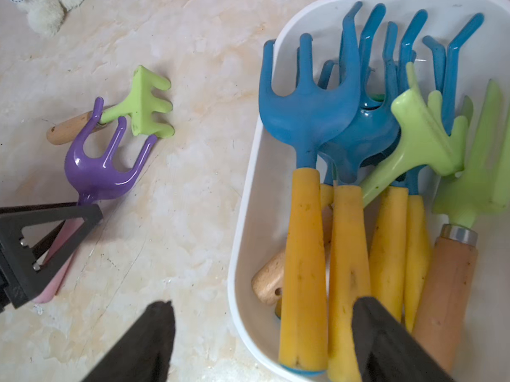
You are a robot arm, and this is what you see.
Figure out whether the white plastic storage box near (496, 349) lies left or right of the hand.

Right.

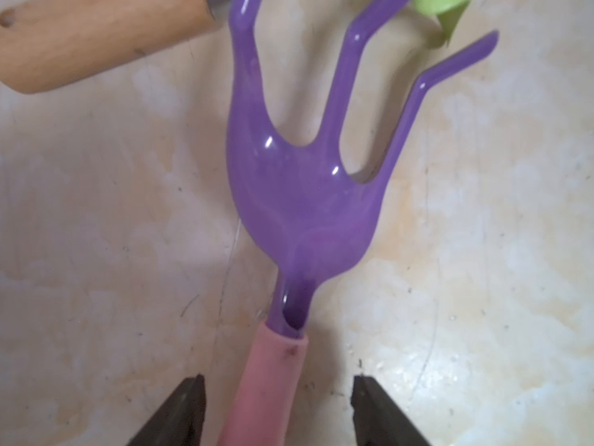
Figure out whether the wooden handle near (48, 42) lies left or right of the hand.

Left.

